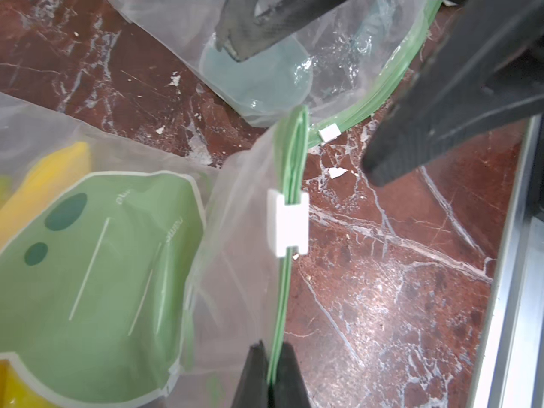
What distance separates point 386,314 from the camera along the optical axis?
21.2cm

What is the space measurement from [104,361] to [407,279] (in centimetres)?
20.1

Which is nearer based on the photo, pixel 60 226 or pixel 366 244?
pixel 60 226

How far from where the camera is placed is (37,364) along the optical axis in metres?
0.112

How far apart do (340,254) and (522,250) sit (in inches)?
6.44

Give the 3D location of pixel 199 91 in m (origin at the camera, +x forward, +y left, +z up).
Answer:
(0.253, 0.064, 0.093)

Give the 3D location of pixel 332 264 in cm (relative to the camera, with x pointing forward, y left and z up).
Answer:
(21.8, -4.6, -4.2)

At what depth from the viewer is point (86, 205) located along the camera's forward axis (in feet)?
0.410

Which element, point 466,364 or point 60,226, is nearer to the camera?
point 60,226

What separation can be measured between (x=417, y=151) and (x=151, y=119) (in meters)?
0.220

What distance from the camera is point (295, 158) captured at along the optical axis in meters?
0.069

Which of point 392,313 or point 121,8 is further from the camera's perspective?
point 121,8

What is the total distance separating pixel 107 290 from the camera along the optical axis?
0.121m

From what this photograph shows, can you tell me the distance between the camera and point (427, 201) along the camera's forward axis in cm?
25.0

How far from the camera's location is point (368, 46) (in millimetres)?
203

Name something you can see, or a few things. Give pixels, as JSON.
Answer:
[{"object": "white slider", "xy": [287, 224]}, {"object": "spare bag", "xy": [264, 86]}]

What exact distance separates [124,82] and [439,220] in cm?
29.0

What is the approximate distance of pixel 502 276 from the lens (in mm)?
236
